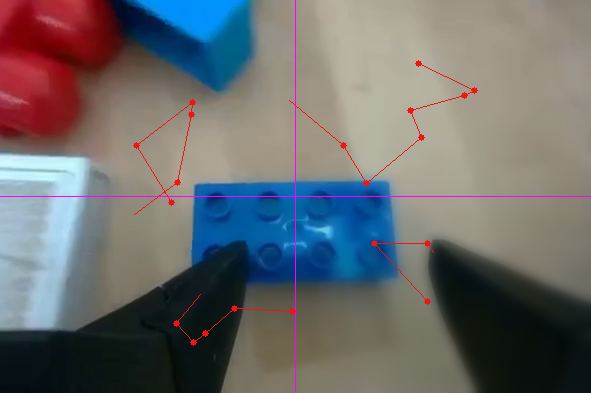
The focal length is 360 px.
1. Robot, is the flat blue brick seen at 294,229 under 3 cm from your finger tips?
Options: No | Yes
Yes
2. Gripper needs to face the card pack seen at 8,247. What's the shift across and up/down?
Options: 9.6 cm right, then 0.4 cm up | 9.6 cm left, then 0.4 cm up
9.6 cm left, then 0.4 cm up
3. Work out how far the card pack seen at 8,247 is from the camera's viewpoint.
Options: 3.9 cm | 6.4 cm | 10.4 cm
10.4 cm
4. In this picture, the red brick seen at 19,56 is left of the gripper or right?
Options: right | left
left
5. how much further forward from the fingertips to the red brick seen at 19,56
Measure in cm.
2.8 cm
